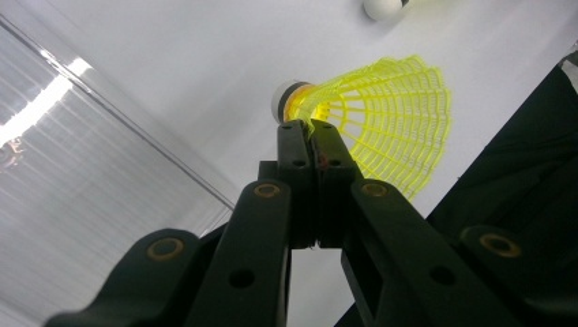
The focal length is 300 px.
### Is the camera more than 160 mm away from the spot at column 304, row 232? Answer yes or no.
No

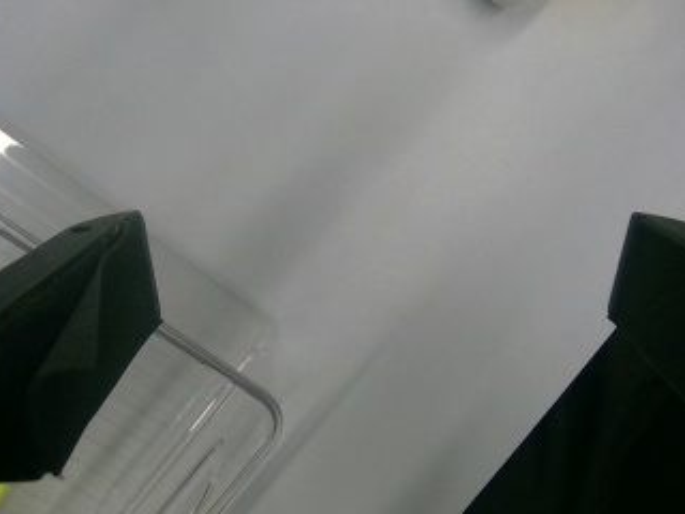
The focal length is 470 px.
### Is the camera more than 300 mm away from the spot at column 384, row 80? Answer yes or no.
No

